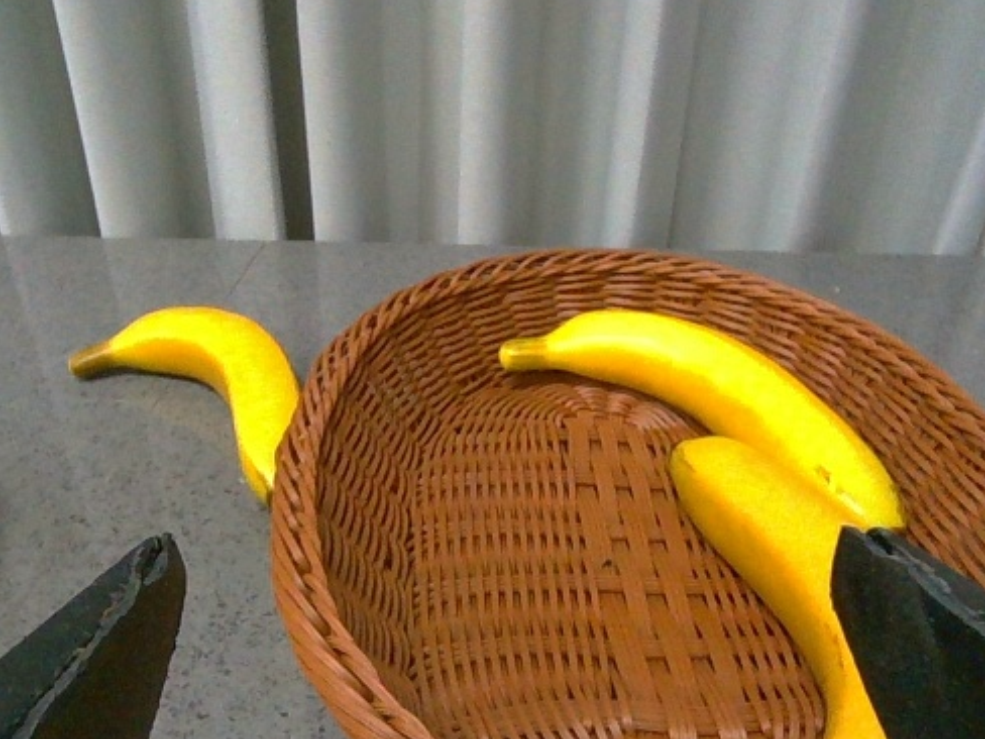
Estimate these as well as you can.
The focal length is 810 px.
Right now, the basket banana near (770, 542) is 21 cm from the gripper tips.
